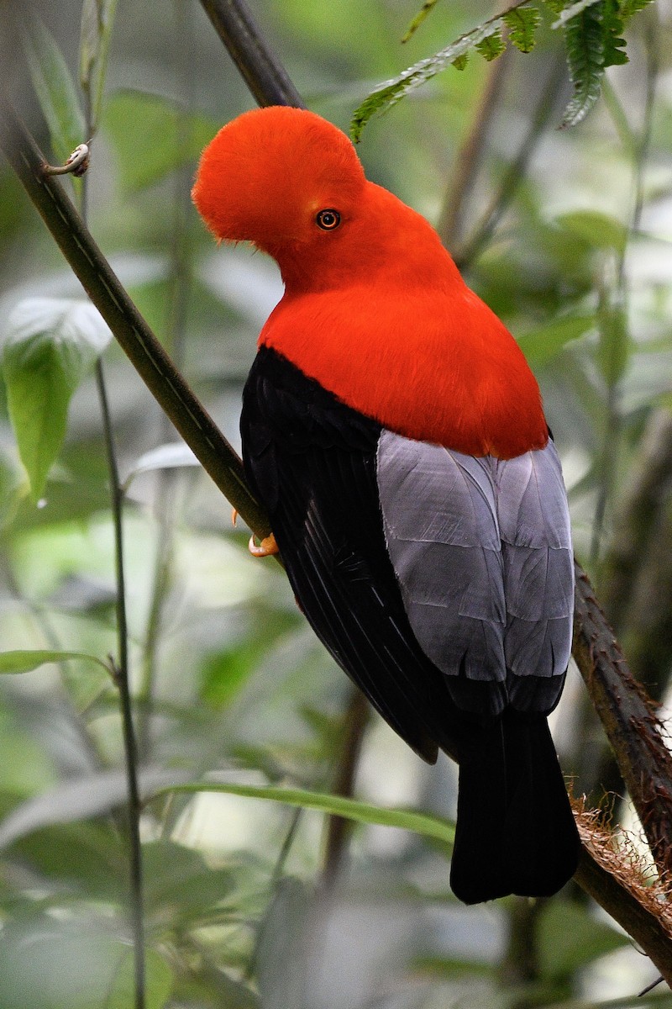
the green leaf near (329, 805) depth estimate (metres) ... 0.58
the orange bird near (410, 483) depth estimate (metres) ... 0.60
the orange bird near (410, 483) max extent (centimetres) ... 30
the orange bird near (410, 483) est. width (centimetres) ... 10
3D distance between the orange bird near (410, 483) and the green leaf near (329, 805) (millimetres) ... 117
